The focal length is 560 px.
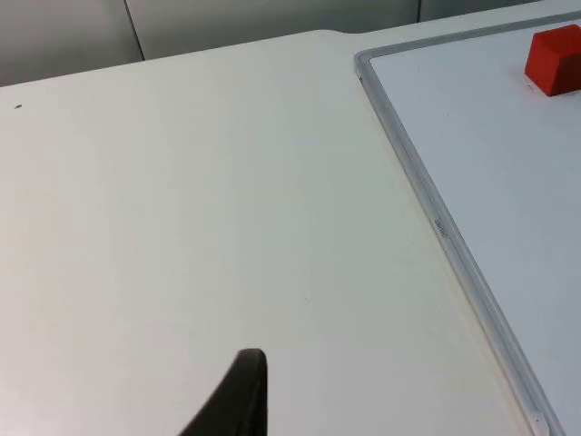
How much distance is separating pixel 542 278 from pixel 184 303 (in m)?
0.294

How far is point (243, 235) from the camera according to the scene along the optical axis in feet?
1.689

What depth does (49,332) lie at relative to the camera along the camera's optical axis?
0.462 meters

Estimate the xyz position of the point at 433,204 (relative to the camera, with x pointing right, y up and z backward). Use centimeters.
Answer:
(13.0, 2.1, -51.7)

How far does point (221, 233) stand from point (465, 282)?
0.221 m

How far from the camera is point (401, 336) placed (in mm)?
433

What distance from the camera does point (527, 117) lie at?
0.583 m

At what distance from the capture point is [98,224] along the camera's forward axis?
1.770 feet

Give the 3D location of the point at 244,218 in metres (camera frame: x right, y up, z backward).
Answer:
(-0.047, 0.009, -0.529)

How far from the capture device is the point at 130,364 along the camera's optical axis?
0.437 metres

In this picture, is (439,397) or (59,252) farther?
(59,252)

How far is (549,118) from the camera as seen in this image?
0.579m

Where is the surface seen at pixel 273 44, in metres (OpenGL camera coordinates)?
(-0.026, 0.238, -0.729)

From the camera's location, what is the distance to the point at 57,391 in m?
0.427

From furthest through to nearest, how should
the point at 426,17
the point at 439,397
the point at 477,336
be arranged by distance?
the point at 426,17 → the point at 477,336 → the point at 439,397

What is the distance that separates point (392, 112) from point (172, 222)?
0.267 meters

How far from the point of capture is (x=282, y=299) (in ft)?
1.526

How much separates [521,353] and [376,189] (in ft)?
0.660

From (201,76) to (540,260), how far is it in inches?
17.62

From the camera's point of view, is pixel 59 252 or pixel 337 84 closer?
pixel 59 252

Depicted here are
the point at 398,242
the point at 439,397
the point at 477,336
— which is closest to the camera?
the point at 439,397

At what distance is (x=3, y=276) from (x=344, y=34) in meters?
0.494

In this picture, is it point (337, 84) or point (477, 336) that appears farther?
point (337, 84)
